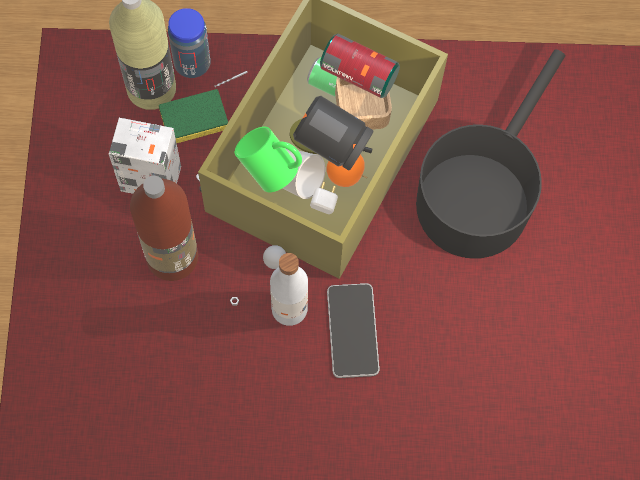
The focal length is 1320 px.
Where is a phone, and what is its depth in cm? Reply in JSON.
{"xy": [353, 330], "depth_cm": 218.0}
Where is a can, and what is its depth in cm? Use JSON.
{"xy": [359, 65], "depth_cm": 218.5}
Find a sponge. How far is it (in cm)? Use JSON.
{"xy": [194, 115], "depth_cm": 229.3}
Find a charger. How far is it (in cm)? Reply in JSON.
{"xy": [324, 200], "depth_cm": 220.0}
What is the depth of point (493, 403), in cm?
214.9
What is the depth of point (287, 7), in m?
3.42
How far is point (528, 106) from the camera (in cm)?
220.0
